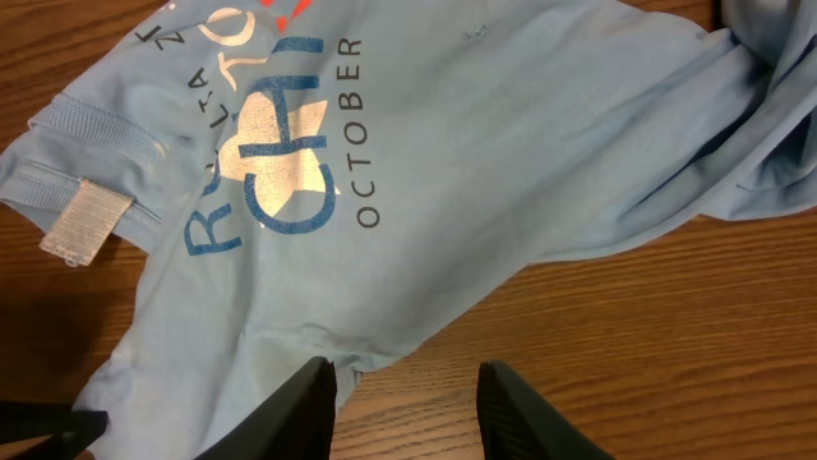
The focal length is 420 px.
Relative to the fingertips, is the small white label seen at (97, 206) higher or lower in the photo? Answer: Higher.
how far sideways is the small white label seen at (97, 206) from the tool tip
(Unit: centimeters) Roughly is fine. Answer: 20 centimeters left.
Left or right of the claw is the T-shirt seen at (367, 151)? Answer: Left.
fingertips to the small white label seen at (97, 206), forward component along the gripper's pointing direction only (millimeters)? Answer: About 173 millimeters.
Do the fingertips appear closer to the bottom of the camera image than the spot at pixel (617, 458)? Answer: No.
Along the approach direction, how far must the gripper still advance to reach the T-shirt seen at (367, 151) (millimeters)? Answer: About 193 millimeters.
